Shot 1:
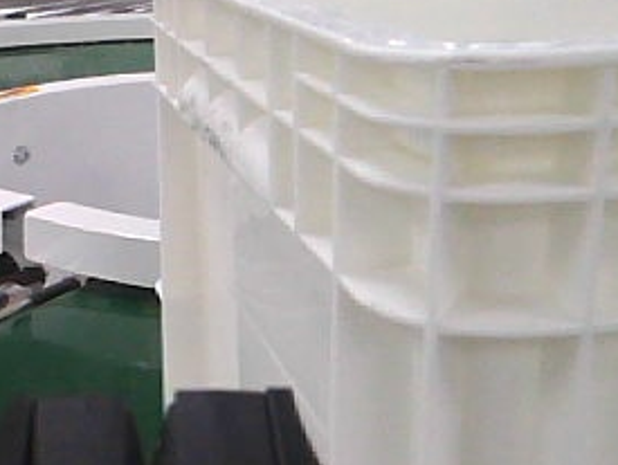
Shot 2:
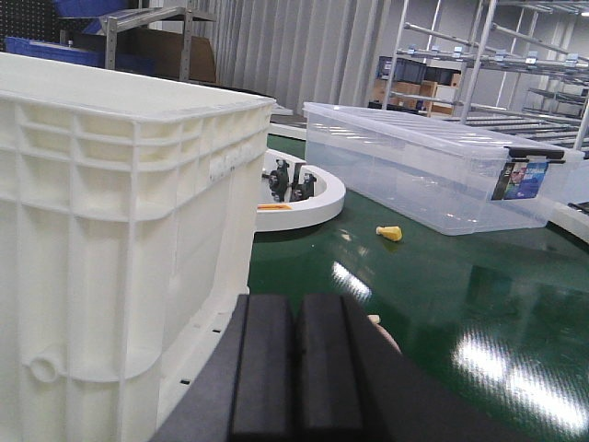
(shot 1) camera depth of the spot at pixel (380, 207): 21.0 cm
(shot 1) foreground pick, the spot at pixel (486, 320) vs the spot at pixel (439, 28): the spot at pixel (486, 320)
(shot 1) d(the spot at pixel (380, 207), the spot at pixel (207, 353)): 22.2 cm
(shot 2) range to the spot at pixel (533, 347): 50.9 cm
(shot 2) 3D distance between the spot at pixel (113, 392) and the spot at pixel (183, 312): 11.3 cm
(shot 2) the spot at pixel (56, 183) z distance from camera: 21.1 cm
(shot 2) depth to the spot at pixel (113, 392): 24.7 cm
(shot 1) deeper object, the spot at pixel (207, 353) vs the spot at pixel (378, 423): the spot at pixel (207, 353)
